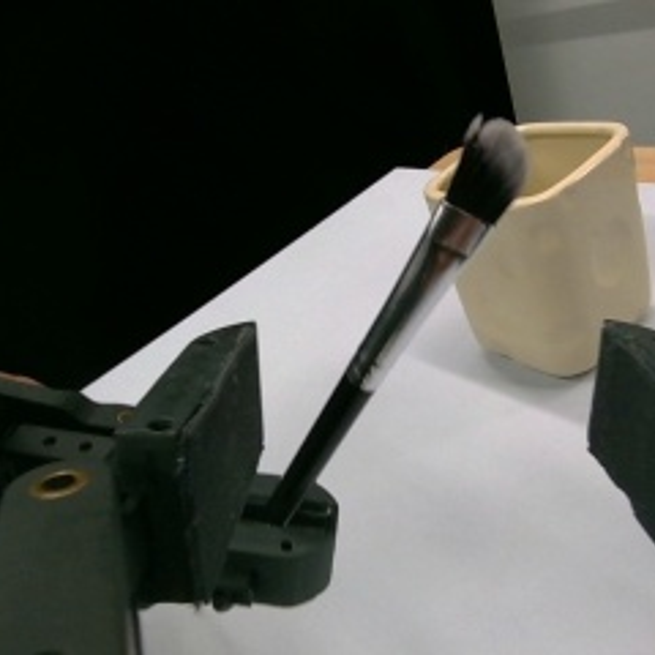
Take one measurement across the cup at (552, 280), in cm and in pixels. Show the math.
Actual span ≈ 13.0 cm
Opposite edges: (552, 124), (552, 375)
Span in the image = 375 - 124 = 251 px
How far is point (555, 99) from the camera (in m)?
1.54
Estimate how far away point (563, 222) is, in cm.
25.2
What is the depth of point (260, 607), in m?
0.27
